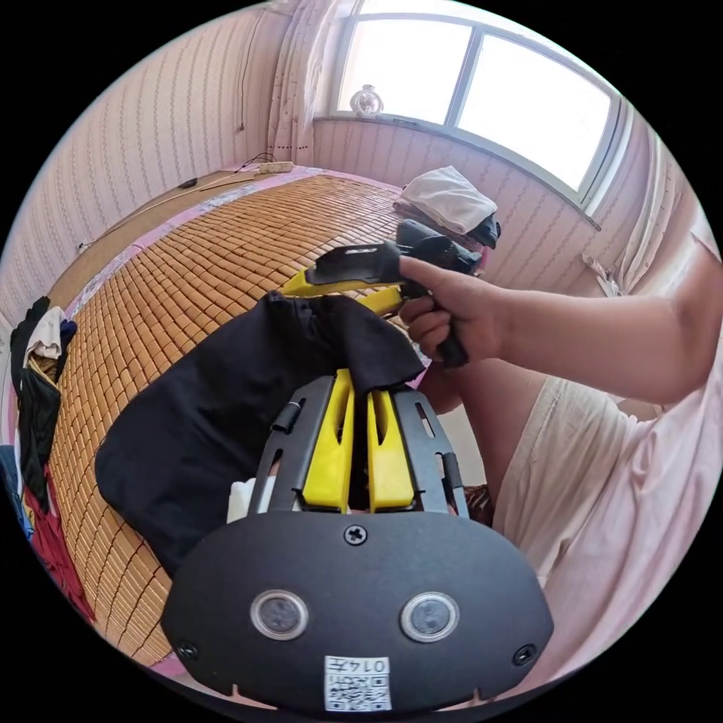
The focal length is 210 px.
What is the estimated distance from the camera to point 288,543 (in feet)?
0.137

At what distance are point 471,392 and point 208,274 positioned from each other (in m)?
0.576

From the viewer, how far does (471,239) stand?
1.792 ft

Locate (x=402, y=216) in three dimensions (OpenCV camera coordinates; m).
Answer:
(0.133, -0.538, 0.625)

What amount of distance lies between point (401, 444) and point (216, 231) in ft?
2.430

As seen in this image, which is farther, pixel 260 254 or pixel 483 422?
pixel 260 254

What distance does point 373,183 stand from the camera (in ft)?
2.765

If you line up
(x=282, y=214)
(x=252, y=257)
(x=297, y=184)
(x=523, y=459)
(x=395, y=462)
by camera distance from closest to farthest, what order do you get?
(x=395, y=462)
(x=523, y=459)
(x=252, y=257)
(x=282, y=214)
(x=297, y=184)

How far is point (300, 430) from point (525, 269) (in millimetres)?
1826

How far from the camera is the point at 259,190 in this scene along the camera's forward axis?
2.178ft

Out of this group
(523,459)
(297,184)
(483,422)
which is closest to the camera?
(523,459)

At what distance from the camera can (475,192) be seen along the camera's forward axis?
499 mm

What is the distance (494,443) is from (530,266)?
1.630m

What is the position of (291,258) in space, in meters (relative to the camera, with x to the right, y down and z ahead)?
(-0.161, -0.243, 0.411)

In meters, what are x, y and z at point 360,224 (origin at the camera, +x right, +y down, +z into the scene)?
(-0.012, -0.425, 0.538)

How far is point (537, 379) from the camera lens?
0.722ft

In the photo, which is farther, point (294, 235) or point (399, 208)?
point (399, 208)

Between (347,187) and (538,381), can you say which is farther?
(347,187)

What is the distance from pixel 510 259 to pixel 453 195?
1.128 meters

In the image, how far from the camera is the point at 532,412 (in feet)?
0.679

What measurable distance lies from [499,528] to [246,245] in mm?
737

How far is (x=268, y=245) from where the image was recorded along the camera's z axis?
438mm

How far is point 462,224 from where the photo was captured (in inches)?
19.06
